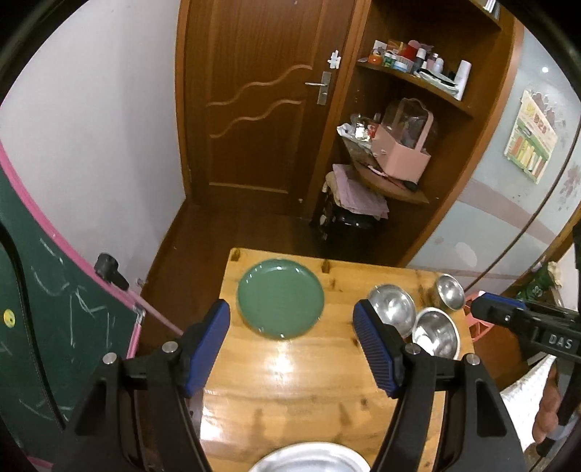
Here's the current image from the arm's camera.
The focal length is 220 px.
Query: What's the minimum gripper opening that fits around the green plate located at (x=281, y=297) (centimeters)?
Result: 17.4 centimeters
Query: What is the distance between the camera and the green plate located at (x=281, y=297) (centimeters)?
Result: 45.1 centimeters
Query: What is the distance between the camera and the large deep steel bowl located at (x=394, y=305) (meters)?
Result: 0.426 meters
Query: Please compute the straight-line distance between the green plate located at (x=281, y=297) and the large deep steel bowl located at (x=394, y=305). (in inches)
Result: 9.5 inches
